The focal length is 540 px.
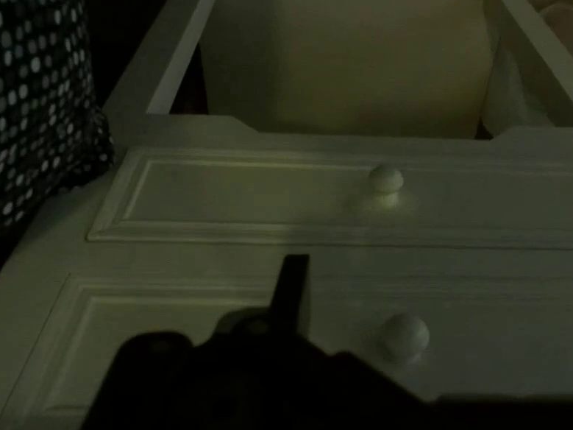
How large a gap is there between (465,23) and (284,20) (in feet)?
0.678

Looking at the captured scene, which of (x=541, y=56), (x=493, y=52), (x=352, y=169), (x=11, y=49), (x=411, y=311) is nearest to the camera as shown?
(x=11, y=49)

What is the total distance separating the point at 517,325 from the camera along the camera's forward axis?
226 mm

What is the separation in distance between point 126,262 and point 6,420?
0.266 feet

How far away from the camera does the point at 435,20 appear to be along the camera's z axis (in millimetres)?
602

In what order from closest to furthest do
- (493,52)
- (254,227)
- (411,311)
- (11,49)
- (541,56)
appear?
(11,49) → (411,311) → (254,227) → (541,56) → (493,52)

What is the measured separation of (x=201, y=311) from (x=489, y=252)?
0.141 m

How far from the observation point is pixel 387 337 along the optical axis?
0.214 metres

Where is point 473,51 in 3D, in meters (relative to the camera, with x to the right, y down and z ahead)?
(0.220, -0.193, 0.616)

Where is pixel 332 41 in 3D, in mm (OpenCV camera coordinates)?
(54, -201, 624)

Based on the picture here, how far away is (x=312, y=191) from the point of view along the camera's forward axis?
302mm

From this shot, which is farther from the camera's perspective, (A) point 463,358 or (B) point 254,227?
(B) point 254,227

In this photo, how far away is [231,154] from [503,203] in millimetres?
161

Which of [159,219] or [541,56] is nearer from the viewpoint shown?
[159,219]

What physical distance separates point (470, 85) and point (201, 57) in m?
0.324

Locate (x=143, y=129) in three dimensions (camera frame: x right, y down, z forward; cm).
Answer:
(-8.8, -5.3, 34.9)

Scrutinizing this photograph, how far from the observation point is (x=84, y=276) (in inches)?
10.13

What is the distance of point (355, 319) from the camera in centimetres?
23.3

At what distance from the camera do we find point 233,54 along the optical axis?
2.109 feet

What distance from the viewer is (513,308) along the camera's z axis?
0.766ft

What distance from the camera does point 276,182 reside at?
30.8 centimetres

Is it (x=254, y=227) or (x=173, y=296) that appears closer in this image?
(x=173, y=296)

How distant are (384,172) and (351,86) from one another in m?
0.391
